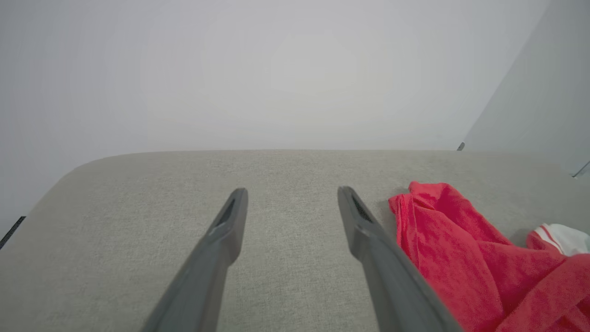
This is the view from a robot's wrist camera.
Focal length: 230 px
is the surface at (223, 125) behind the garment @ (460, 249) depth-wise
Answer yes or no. Yes.
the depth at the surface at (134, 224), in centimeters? Maybe 27.9 centimeters.
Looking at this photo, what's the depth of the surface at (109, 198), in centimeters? I'd estimate 31.0 centimeters.
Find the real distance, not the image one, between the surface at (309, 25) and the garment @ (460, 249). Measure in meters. ~0.437 meters
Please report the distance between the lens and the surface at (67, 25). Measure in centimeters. It's roughly 36.8 centimeters from the lens.
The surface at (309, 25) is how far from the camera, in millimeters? 438 millimeters.
